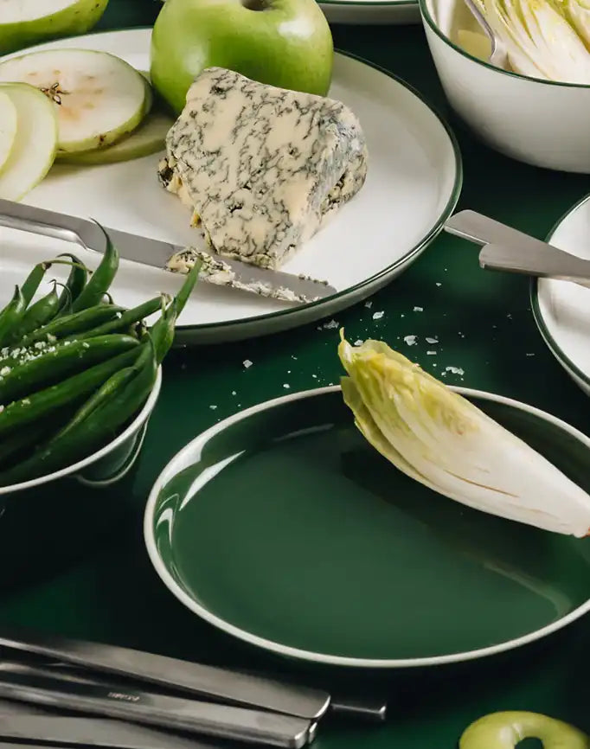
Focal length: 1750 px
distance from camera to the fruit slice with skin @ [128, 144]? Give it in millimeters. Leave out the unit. 764
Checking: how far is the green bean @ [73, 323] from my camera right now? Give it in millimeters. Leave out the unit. 576
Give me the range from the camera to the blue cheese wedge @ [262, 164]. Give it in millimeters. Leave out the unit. 704
